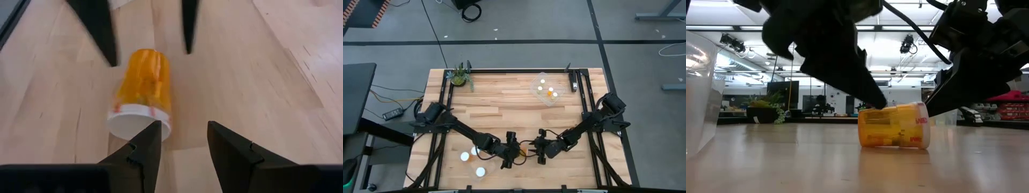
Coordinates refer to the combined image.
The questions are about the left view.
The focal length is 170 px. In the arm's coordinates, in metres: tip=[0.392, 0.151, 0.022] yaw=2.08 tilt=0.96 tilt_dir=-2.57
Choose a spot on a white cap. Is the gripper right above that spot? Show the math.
White cap: pixel (130, 123)
Spot straight below the gripper: (187, 143)
Gap right in the picture ≈ -0.034 m
Gap up in the picture ≈ 0.000 m
Picture right, in the arm's axes = (cos(yaw), sin(yaw)) = (cos(2.08), sin(2.08)) = (-0.487, 0.873)
Picture up, in the arm's axes = (-sin(yaw), cos(yaw)) = (-0.873, -0.487)
Move = gap right · picture right + gap up · picture up = -0.034 · (-0.487, 0.873) + 0.000 · (-0.873, -0.487) = (0.017, -0.030) m
Target = tip + move = (0.392, 0.151) + (0.017, -0.030) = (0.409, 0.121) m
Length of the move = √(0.017² + (-0.030)²) = 0.034 m
Lined up (within 0.02 m)? 0.034 ≥ 0.02, so no
